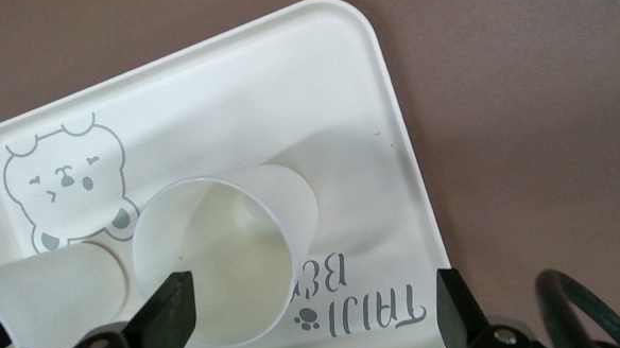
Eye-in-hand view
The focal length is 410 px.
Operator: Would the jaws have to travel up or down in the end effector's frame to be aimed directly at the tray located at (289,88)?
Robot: up
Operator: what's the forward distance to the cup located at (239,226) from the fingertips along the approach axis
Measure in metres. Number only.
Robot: 0.096
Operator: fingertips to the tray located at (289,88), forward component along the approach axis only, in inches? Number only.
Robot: 3.7
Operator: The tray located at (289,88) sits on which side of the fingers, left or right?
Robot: left
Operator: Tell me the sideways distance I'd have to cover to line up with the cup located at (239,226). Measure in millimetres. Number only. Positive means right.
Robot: -54
